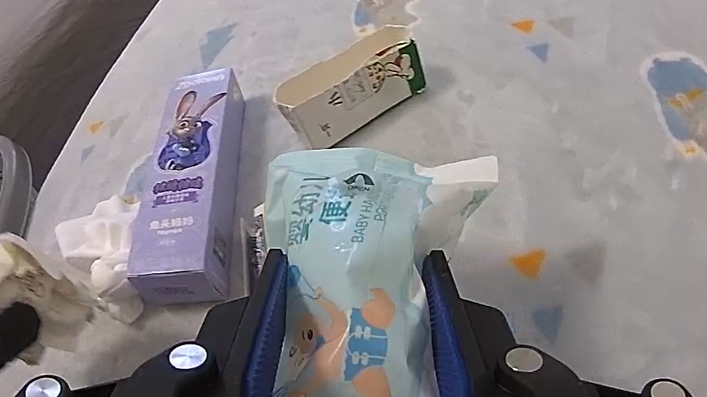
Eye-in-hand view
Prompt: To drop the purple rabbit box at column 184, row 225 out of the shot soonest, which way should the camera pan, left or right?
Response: right

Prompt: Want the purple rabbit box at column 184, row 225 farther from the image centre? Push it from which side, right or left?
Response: right

